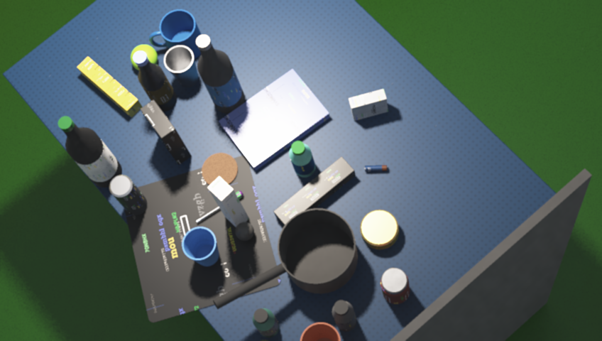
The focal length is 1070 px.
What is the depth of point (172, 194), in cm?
251.1
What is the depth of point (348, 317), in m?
2.256
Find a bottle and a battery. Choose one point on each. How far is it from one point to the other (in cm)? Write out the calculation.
Bottle: pixel (155, 82), depth: about 245.9 cm
Battery: pixel (375, 168), depth: about 245.7 cm
Difference in the image plane: about 54.2 cm
Depth difference = 245.9 - 245.7 = 0.2 cm
Straight-line distance = sqrt(difference in the image plane^2 + depth difference^2) = sqrt(54.2^2 + 0.2^2) = 54.2 cm
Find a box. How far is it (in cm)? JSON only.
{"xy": [228, 202], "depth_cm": 230.6}
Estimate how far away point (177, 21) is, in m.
2.616
